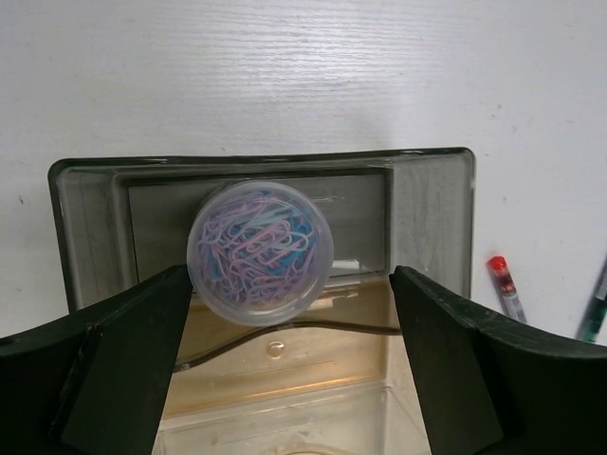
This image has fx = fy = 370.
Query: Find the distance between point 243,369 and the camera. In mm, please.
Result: 219 mm
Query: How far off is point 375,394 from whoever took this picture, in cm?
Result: 24.9 cm
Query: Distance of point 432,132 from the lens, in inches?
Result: 8.5 in
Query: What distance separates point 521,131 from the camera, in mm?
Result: 231 mm
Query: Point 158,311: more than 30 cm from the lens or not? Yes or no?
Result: no
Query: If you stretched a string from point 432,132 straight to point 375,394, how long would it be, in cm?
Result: 17.4 cm
